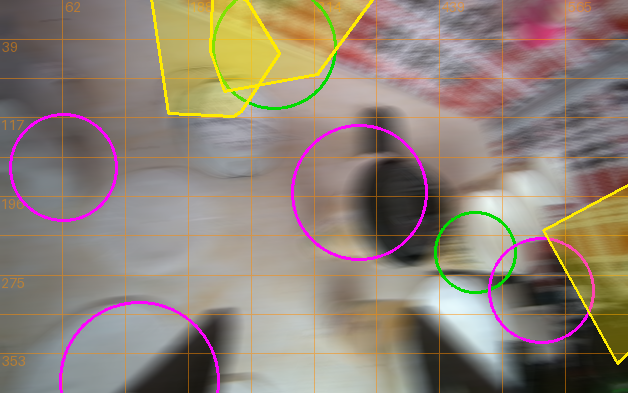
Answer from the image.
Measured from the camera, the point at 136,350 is 22.1 centimetres away.
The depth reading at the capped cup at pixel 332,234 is 23.4 centimetres.
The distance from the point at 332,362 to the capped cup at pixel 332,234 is 17.9 centimetres.
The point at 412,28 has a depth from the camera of 47.1 centimetres.
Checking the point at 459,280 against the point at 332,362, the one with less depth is the point at 459,280.
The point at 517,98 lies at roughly 65.2 centimetres from the camera.
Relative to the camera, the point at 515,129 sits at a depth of 69.8 centimetres.
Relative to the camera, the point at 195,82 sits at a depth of 33.0 centimetres.
